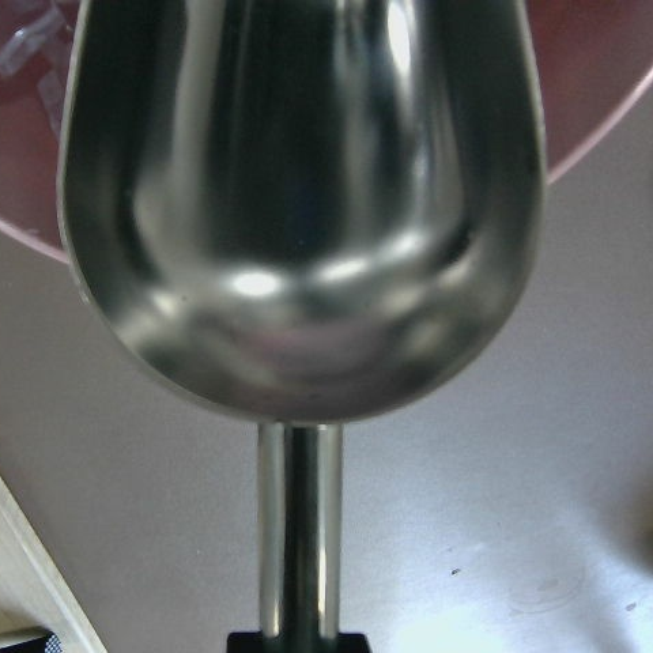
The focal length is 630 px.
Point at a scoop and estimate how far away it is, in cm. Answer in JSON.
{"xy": [302, 180], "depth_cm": 11.3}
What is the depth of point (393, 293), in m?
0.12
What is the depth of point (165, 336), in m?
0.12
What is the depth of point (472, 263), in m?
0.12
